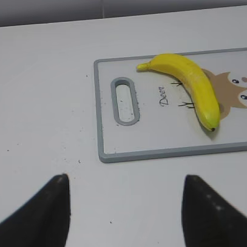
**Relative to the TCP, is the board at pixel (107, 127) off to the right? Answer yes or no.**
no

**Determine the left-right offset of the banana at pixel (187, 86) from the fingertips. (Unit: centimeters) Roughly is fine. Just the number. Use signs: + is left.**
-10

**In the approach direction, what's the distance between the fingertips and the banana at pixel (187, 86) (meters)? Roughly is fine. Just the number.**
0.36

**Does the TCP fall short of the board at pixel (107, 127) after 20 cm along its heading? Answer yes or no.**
yes

